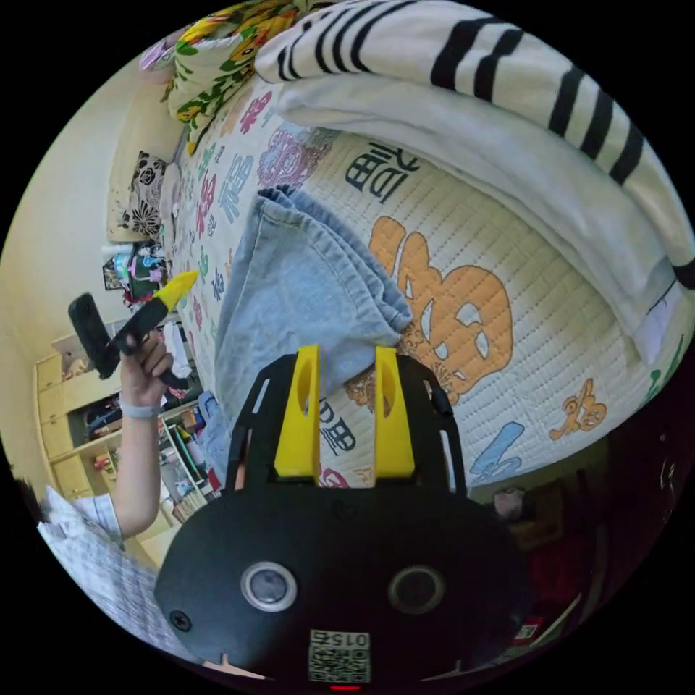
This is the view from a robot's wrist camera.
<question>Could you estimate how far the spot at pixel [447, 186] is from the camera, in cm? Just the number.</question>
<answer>11.7</answer>
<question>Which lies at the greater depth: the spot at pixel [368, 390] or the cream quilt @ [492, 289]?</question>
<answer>spot at pixel [368, 390]</answer>
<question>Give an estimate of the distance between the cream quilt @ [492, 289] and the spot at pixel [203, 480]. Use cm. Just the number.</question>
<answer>279.2</answer>
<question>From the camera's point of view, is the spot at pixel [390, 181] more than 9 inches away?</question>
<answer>no</answer>
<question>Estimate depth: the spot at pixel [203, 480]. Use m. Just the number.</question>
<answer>1.691</answer>
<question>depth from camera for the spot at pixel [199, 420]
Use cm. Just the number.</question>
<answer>195.1</answer>
